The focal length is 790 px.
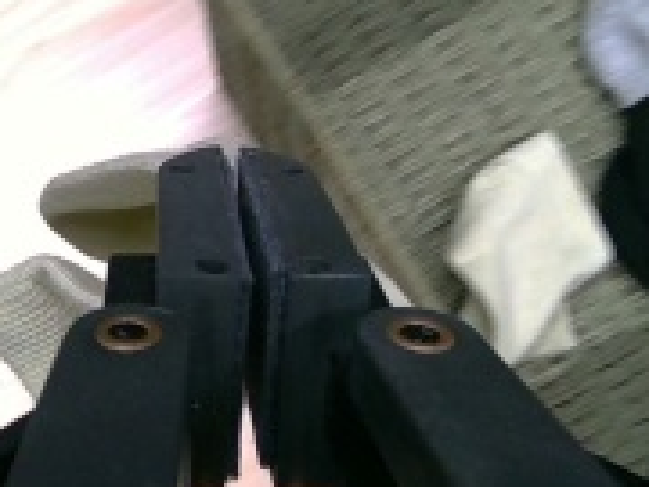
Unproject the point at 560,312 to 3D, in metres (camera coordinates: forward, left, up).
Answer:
(0.375, -0.102, -0.030)

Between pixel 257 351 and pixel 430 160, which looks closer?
pixel 257 351

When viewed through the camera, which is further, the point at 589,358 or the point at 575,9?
the point at 575,9

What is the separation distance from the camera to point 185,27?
40.6 cm

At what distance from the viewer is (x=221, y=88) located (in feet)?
1.304

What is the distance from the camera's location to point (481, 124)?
1.313 ft

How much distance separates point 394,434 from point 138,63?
36.4 cm

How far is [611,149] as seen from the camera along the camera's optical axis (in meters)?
0.401

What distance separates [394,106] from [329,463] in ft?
1.063

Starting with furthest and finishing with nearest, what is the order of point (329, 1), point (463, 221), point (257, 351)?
point (329, 1) > point (463, 221) > point (257, 351)

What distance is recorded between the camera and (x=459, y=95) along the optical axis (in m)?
0.402

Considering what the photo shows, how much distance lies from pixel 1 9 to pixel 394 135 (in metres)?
0.222

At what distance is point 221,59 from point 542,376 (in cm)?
20.3

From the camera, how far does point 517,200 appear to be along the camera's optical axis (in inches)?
14.69

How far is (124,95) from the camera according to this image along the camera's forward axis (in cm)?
39.7

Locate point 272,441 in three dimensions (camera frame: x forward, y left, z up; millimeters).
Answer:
(91, 6, -23)

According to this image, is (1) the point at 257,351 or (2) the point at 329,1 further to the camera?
(2) the point at 329,1

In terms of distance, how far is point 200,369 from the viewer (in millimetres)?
86

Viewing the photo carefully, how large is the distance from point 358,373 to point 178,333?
0.018 metres

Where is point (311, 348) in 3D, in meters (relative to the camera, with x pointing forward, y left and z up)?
(0.087, 0.002, -0.011)

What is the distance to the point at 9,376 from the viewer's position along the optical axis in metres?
0.363

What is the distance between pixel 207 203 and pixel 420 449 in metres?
0.048

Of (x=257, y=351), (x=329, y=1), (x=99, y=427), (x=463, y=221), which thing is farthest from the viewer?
(x=329, y=1)
